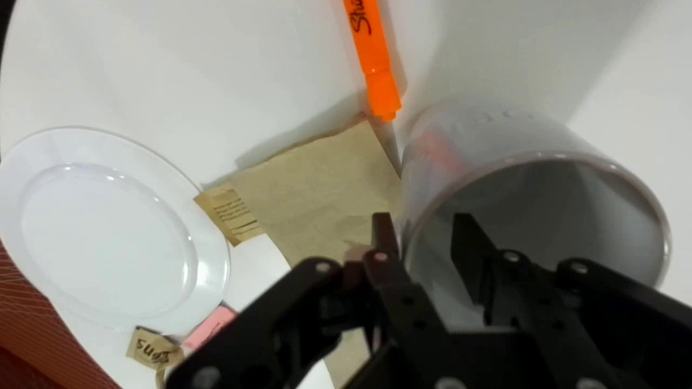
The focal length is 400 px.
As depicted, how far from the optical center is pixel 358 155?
0.24 metres

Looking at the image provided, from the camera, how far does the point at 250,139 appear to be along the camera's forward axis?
0.831 feet

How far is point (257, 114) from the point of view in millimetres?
245

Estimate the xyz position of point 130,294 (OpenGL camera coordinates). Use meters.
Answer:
(-0.176, -0.079, -0.319)

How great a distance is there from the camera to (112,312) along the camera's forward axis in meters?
0.33

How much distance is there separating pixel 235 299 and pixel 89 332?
0.15 metres

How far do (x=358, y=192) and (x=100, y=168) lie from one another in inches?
6.98

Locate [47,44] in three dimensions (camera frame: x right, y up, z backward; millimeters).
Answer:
(-183, 92, -241)

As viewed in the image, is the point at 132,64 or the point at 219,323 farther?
the point at 219,323

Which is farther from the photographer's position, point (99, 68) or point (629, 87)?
point (99, 68)

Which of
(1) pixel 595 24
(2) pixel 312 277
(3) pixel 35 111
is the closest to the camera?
(2) pixel 312 277

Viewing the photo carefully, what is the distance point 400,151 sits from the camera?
24.4 centimetres

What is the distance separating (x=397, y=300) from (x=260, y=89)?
0.587ft

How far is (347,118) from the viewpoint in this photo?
242 mm

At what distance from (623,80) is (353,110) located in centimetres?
14.8

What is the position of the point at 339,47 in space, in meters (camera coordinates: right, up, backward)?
(-0.006, 0.084, -0.223)

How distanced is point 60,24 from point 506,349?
0.939 feet

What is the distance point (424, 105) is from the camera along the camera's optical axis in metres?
0.23

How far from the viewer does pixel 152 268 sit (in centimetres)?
30.4

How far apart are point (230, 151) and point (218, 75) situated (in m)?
0.05

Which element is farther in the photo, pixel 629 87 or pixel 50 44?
pixel 50 44

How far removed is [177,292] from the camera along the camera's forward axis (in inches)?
12.35

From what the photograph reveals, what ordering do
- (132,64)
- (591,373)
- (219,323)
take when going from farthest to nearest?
(219,323) > (132,64) > (591,373)
